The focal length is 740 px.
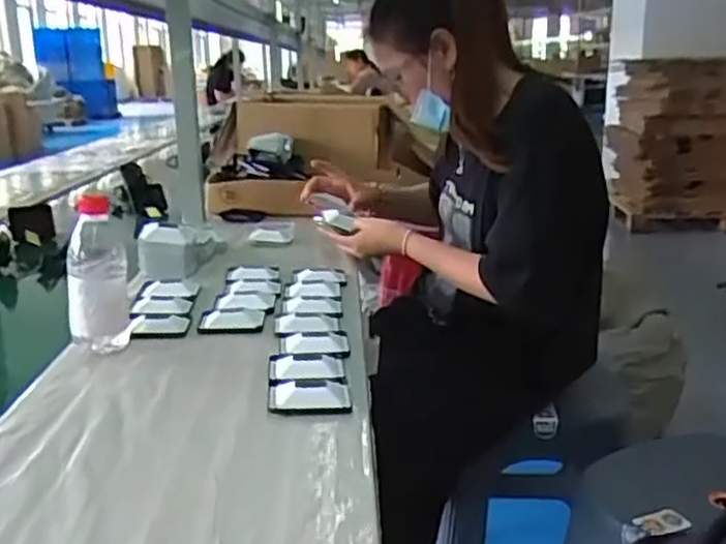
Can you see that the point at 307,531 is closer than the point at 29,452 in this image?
Yes

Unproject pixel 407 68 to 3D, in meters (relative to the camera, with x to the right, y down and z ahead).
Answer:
(0.071, -0.320, 1.169)

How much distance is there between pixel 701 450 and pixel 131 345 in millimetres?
845

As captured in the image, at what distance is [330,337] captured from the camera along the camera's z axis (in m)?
0.885

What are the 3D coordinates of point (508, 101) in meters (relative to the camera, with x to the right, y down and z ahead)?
(0.229, -0.269, 1.173)

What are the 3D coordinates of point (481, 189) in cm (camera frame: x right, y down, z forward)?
(18.9, -13.1, 118.5)

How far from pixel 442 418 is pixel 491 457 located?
124 millimetres

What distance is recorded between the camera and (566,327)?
133.2 centimetres

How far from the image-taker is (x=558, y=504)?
1.664m

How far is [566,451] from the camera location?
4.286ft

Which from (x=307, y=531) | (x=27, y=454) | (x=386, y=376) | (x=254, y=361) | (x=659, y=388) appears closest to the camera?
(x=307, y=531)

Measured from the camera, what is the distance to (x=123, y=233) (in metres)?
1.691

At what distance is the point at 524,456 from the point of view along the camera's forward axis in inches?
51.33

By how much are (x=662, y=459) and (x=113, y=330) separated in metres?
0.811

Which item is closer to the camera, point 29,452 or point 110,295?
point 29,452

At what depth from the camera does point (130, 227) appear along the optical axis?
1.699 m

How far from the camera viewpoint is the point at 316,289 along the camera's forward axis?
1.051 meters

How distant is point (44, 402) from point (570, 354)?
902mm

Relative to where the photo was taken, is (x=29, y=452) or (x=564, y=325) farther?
(x=564, y=325)

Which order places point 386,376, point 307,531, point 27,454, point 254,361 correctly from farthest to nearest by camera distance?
point 386,376 > point 254,361 > point 27,454 > point 307,531

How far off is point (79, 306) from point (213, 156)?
112.0cm

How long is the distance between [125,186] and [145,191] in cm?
8.8

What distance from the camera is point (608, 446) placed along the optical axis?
1.316 m
